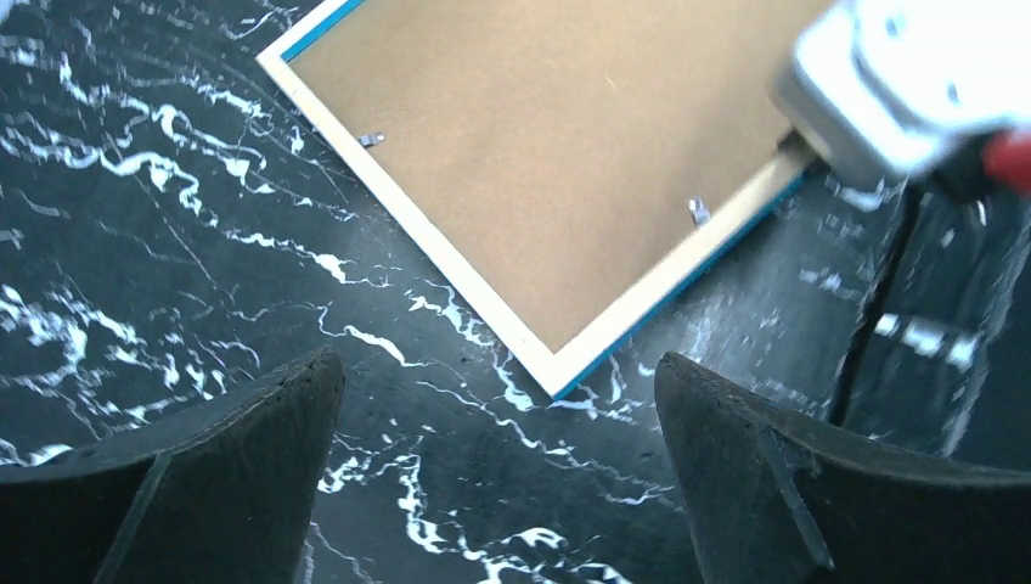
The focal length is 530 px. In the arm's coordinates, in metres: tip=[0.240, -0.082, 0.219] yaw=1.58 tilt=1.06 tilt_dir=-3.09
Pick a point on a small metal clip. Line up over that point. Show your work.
Small metal clip: at (699, 212)
Going straight down, the gripper lands at: (528, 380)
Offset right in the image ≈ 0.098 m
Offset up in the image ≈ 0.089 m
Image right, in the arm's axes = (cos(yaw), sin(yaw)) = (cos(1.58), sin(1.58)) = (-0.009, 1.000)
Image up, in the arm's axes = (-sin(yaw), cos(yaw)) = (-1.000, -0.009)
Move = offset right × image right + offset up × image up = 0.098 × (-0.009, 1.000) + 0.089 × (-1.000, -0.009) = (-0.090, 0.097) m
Target = tip + move = (0.240, -0.082) + (-0.090, 0.097) = (0.150, 0.015) m
Length of the move = √((-0.090)² + 0.097²) = 0.132 m
Lined up already (within 0.02 m)? 0.132 ≥ 0.02, so no
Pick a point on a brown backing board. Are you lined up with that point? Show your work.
Brown backing board: at (570, 112)
Going straight down, the gripper lands at: (528, 380)
Offset right in the image ≈ 0.030 m
Offset up in the image ≈ 0.163 m
Image right, in the arm's axes = (cos(yaw), sin(yaw)) = (cos(1.58), sin(1.58)) = (-0.009, 1.000)
Image up, in the arm's axes = (-sin(yaw), cos(yaw)) = (-1.000, -0.009)
Move = offset right × image right + offset up × image up = 0.030 × (-0.009, 1.000) + 0.163 × (-1.000, -0.009) = (-0.163, 0.029) m
Target = tip + move = (0.240, -0.082) + (-0.163, 0.029) = (0.077, -0.053) m
Length of the move = √((-0.163)² + 0.029²) = 0.166 m
Lined up (within 0.02 m)? 0.166 ≥ 0.02, so no
